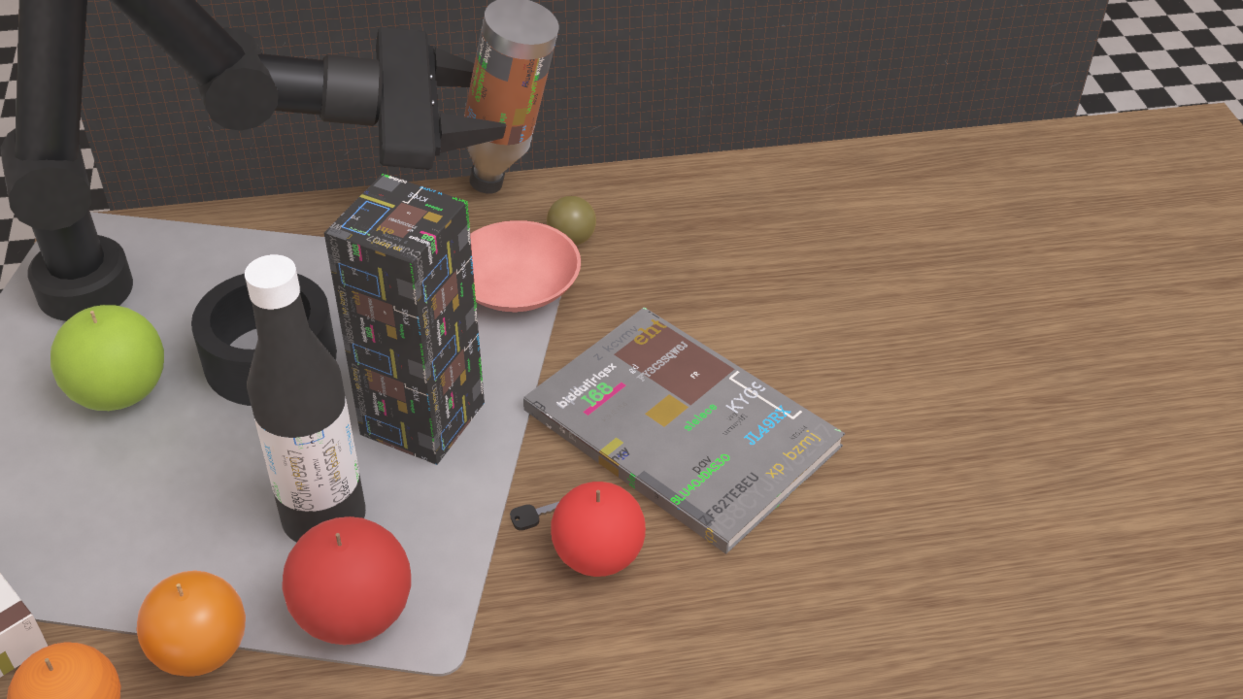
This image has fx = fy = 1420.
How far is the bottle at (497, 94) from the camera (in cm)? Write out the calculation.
Physical span ≈ 6.0 cm
Endpoints: (469, 89), (540, 103)
Span in the image = √((540 − 469)² + (103 − 89)²) = 72 px
Depth = focal length × physical span / span in the image = 1420 × 6.0 / 72 = 118.3 cm
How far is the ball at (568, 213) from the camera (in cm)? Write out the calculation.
Physical span ≈ 4.1 cm
Endpoints: (554, 204), (593, 231)
Span in the image = √((593 − 554)² + (231 − 204)²) = 47 px
Depth = focal length × physical span / span in the image = 1420 × 4.1 / 47 = 123.9 cm
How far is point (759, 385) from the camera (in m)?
1.08
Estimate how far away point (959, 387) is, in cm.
110.8
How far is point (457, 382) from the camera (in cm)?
102.8
